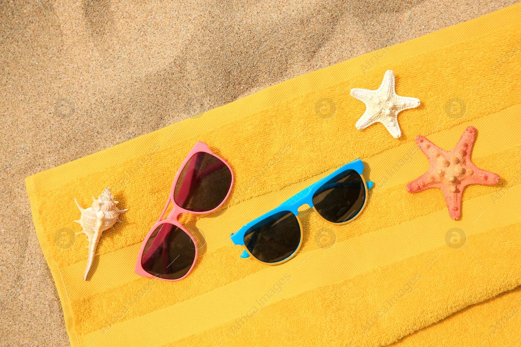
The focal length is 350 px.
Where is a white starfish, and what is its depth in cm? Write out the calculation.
Location: (383, 105)
Edges: (351, 96), (419, 105)
Size in the image = √((419 - 351)² + (105 - 96)²) = 69 px
Actual size ≈ 6.8 cm
Depth = focal length · actual size / size in the image = 350 · 6.8 / 69 = 34.5 cm
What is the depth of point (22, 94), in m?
0.385
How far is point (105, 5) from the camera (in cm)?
38.7
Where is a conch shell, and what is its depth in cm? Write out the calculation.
Location: (98, 222)
Edges: (83, 278), (109, 187)
Size in the image = √((109 - 83)² + (278 - 187)²) = 95 px
Actual size ≈ 9.2 cm
Depth = focal length · actual size / size in the image = 350 · 9.2 / 95 = 33.9 cm
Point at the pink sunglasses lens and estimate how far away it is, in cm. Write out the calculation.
Location: (203, 183)
Edges: (185, 208), (220, 159)
Size in the image = √((220 - 185)² + (208 - 159)²) = 60 px
Actual size ≈ 6.0 cm
Depth = focal length · actual size / size in the image = 350 · 6.0 / 60 = 35.0 cm
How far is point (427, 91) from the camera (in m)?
0.353
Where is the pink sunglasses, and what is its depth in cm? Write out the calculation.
Location: (185, 198)
Edges: (153, 276), (215, 154)
Size in the image = √((215 - 153)² + (276 - 154)²) = 137 px
Actual size ≈ 13.4 cm
Depth = focal length · actual size / size in the image = 350 · 13.4 / 137 = 34.2 cm
